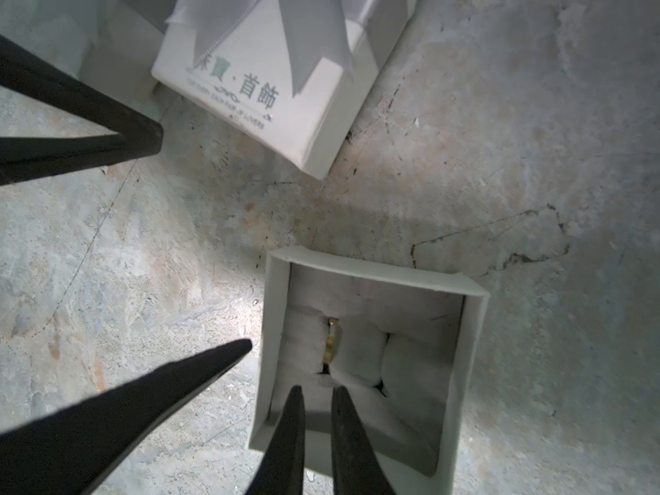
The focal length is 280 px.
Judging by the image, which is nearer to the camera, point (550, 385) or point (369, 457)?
point (369, 457)

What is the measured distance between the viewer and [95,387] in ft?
0.557

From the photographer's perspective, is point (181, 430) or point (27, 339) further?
point (27, 339)

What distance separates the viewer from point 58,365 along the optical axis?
176 millimetres

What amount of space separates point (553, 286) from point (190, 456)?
7.73 inches

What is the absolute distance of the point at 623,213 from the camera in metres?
0.105

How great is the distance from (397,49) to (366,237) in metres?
0.074

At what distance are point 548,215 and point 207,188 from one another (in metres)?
0.150

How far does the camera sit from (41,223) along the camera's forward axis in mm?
172

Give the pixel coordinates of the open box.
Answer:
(472, 342)

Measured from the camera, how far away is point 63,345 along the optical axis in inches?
6.86

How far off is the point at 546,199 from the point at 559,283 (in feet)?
0.099

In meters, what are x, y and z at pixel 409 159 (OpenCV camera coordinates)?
(0.033, -0.035, 0.119)

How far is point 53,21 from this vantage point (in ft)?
0.344

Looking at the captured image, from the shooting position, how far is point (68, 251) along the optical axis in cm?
16.7

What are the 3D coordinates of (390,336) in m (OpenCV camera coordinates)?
(0.023, 0.032, 0.110)

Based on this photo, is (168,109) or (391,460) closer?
(391,460)

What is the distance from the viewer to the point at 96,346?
0.167 metres
